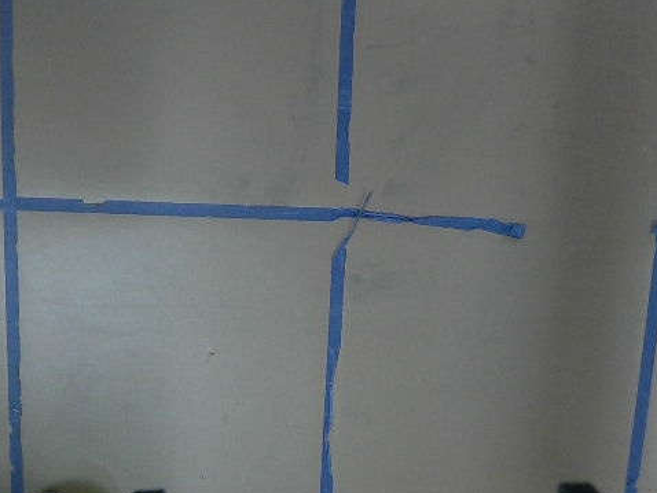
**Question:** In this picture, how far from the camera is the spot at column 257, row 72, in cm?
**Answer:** 46 cm.

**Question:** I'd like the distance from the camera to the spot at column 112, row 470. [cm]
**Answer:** 49 cm.

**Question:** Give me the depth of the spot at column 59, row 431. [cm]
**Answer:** 49 cm.

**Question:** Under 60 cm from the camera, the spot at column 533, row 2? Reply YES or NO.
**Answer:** YES.

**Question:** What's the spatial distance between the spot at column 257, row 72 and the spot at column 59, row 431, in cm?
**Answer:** 31 cm.

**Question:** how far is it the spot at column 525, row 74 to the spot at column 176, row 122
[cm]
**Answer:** 25 cm.

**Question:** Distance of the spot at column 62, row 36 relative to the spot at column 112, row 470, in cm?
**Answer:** 33 cm.

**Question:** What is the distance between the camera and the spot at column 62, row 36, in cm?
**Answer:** 46 cm.

